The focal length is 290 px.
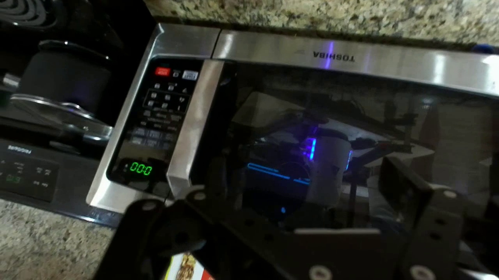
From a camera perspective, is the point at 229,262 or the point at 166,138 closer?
the point at 229,262

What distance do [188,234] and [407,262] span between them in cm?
7.7

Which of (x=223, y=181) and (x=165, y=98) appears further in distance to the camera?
(x=165, y=98)

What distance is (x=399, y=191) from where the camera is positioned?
140 mm

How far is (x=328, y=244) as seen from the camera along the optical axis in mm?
91

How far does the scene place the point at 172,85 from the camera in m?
0.368

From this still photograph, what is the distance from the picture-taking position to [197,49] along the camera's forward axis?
371mm

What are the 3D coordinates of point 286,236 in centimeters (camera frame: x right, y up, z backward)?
(1.1, -2.8, -8.5)

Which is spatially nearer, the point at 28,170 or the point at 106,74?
the point at 106,74

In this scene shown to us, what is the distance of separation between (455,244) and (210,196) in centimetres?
8.4

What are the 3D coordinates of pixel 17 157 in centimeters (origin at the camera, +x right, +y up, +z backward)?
(-56.5, -4.2, -69.3)

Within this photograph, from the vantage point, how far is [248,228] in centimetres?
8.9

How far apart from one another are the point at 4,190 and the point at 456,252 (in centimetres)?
88.6

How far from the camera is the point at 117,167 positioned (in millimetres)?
345

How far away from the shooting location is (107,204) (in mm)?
328

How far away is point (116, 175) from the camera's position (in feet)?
1.121

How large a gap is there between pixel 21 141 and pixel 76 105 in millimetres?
399

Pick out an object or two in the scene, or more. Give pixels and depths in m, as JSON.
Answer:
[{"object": "control panel", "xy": [156, 116], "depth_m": 0.360}, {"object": "black pot", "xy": [64, 79], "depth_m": 0.443}]
